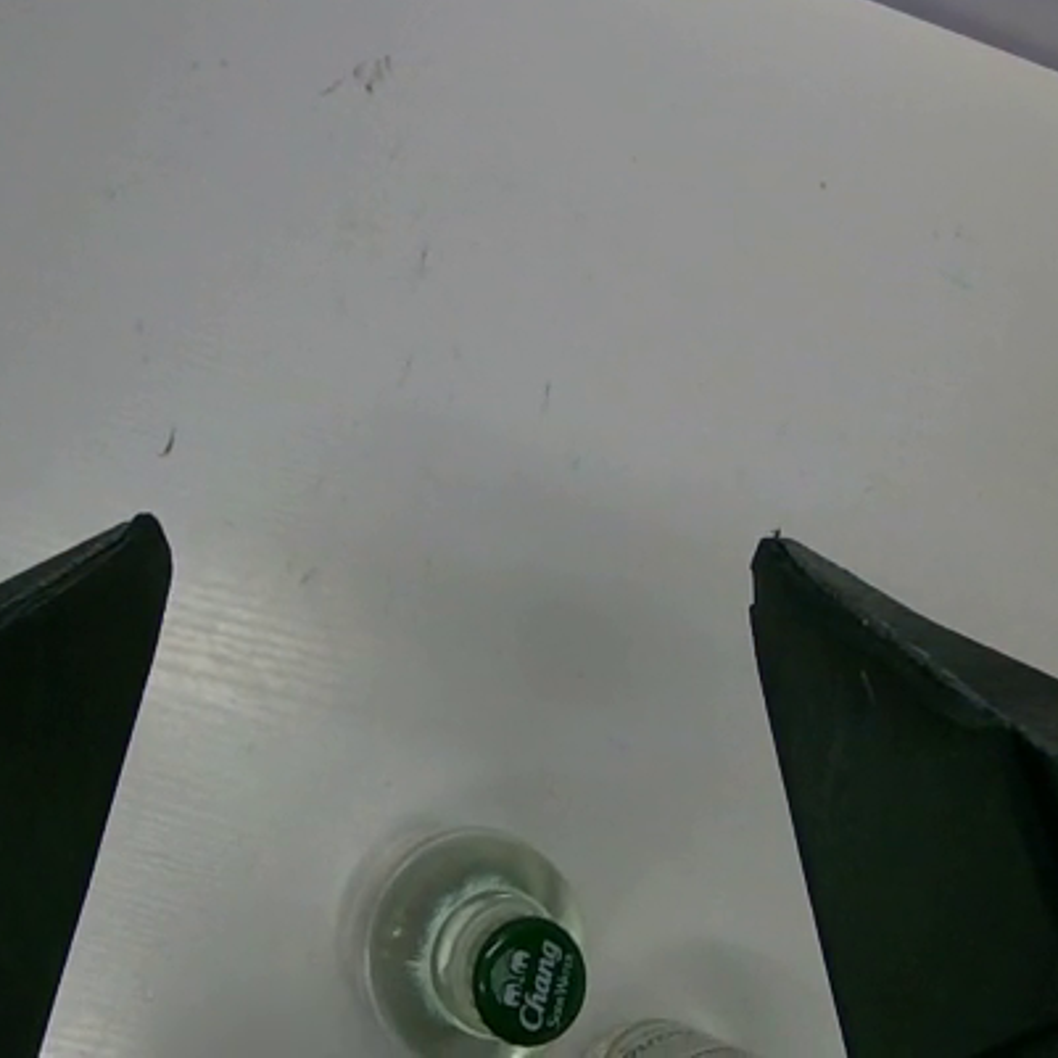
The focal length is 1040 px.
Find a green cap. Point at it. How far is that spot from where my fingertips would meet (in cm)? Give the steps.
Where the fingertips would meet: at (456, 554), depth ≈ 14.9 cm
Green cap: at (529, 972), depth ≈ 23.3 cm
Ahead = object depth − fingertip depth = 23.3 − 14.9 = 8.4 cm
Right of the fingertips ≈ 1.3 cm
Down from the fingertips ≈ 10.5 cm
Total distance = √(ahead² + right² + down²) = √(8.4² + 1.3² + 10.5²) = 13.5 cm
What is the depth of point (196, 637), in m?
0.40
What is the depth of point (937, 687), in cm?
9.0
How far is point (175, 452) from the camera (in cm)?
42.6
